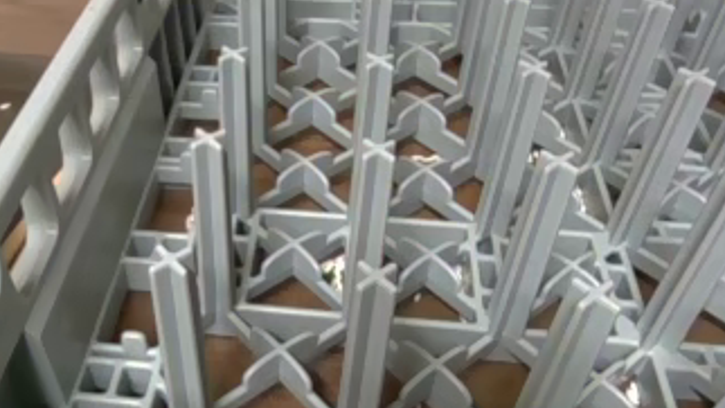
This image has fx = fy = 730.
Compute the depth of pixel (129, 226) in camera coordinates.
approximately 29.7 centimetres
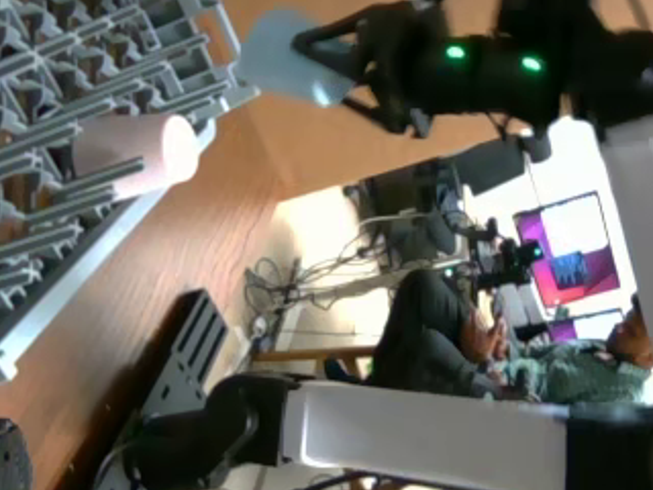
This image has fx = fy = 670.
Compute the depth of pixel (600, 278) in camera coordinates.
approximately 292.4 centimetres
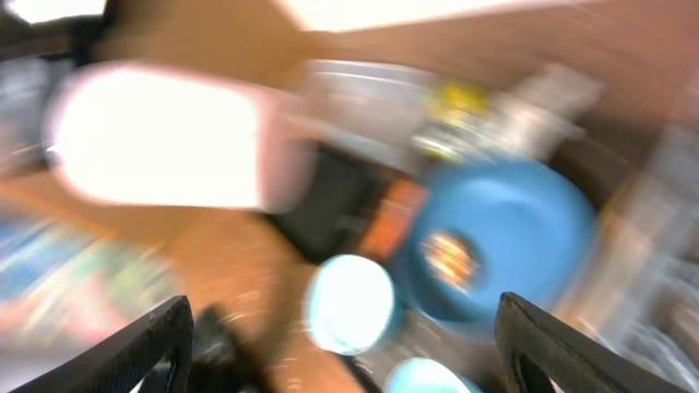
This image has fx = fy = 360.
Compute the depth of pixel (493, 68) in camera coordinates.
approximately 55.4 centimetres
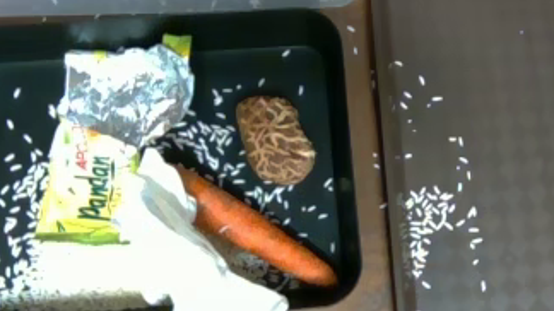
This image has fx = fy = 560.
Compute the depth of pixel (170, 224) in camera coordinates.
approximately 30.7 centimetres
